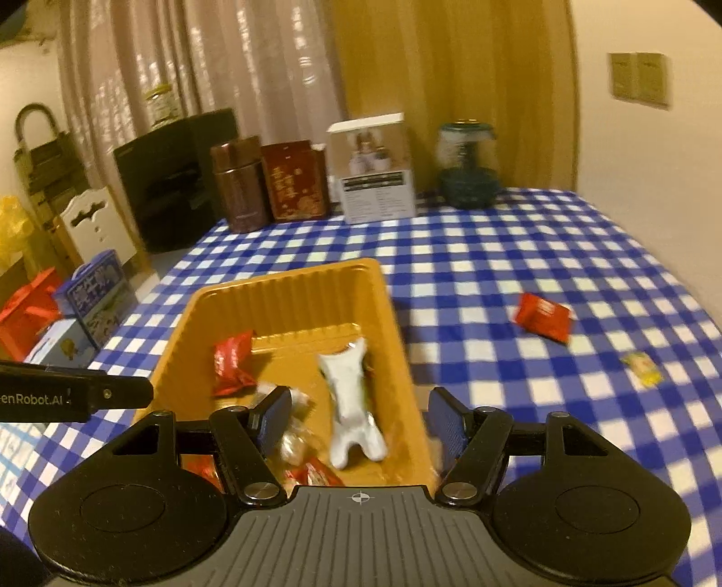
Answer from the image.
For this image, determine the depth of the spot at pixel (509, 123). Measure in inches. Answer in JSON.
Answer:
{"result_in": 23.2}
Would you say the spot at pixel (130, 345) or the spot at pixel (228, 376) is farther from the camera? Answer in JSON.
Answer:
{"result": "spot at pixel (130, 345)"}
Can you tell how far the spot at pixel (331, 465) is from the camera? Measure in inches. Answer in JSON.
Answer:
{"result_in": 9.3}
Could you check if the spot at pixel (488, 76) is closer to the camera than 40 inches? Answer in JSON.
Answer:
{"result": true}
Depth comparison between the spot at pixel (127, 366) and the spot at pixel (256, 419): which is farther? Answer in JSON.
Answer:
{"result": "spot at pixel (127, 366)"}
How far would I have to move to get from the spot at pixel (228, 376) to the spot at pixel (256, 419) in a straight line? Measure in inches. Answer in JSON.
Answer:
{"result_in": 9.3}
